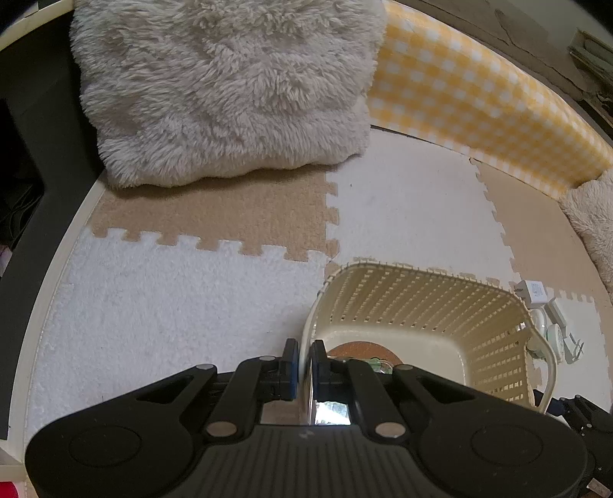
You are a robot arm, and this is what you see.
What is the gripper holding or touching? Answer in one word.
Basket

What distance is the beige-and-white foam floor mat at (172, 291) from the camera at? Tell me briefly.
Around 25 cm.

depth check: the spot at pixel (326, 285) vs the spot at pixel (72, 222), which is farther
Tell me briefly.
Looks like the spot at pixel (72, 222).

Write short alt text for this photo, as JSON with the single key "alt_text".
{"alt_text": "A black gripper at the rim of a cream plastic basket on a beige and white foam mat, with a fluffy grey cushion and yellow checked fabric behind"}

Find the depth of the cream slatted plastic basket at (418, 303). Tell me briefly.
23 cm from the camera.

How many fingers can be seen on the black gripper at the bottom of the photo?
Two fingers

